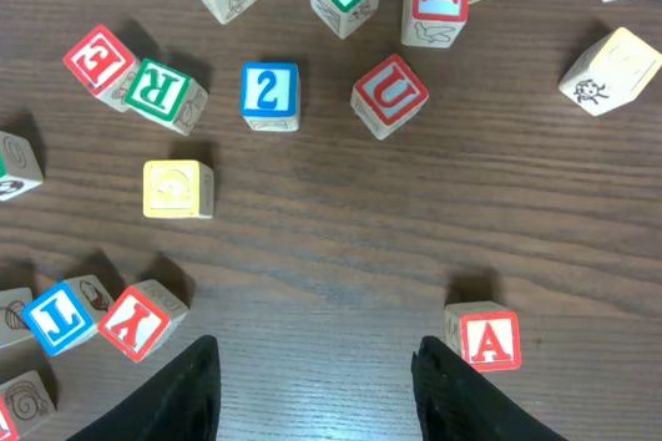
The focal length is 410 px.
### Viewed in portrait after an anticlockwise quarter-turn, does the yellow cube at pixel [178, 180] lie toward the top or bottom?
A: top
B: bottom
B

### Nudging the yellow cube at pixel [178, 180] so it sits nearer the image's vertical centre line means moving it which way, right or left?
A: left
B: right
B

